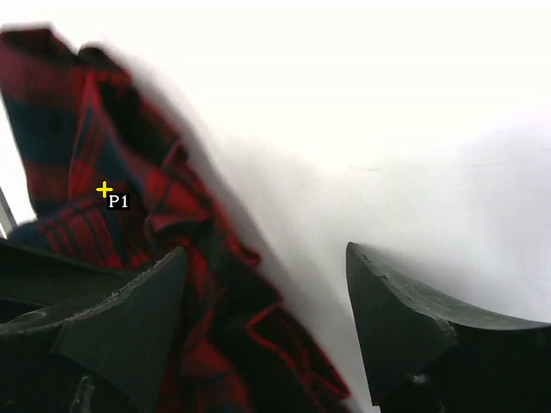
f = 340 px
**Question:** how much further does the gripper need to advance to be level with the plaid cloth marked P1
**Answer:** It's 30 millimetres.

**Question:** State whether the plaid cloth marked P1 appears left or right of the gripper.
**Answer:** For the plaid cloth marked P1, it's left.

